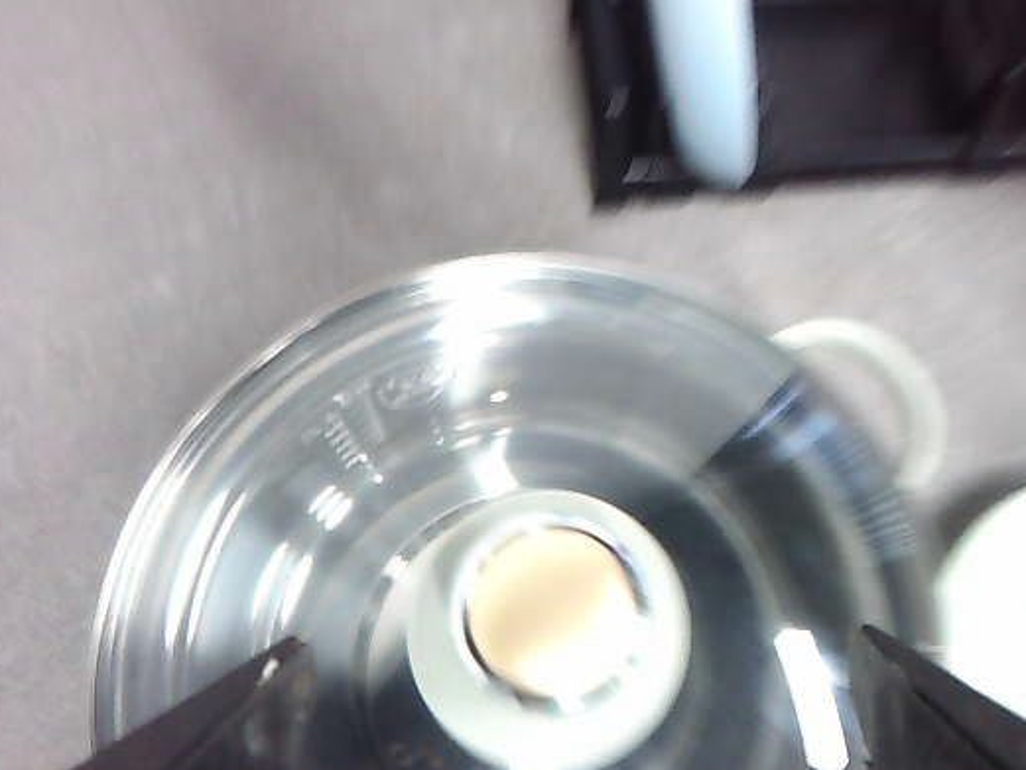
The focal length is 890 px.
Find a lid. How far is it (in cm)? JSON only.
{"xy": [576, 544], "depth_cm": 20.9}
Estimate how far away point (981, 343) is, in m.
0.46
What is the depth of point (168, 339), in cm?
42.4
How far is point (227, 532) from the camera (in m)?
0.28
